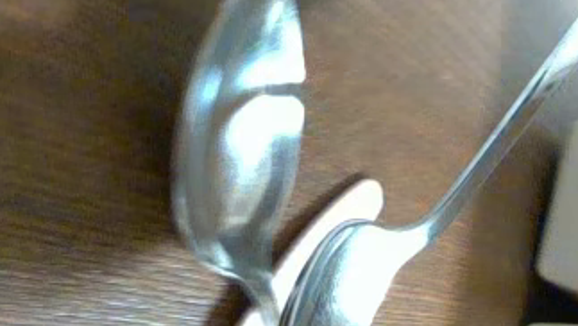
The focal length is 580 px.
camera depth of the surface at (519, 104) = 260 millimetres
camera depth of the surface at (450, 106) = 213 millimetres
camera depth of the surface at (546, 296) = 296 millimetres
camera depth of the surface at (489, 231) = 242 millimetres
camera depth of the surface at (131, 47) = 115 millimetres
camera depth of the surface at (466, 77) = 222 millimetres
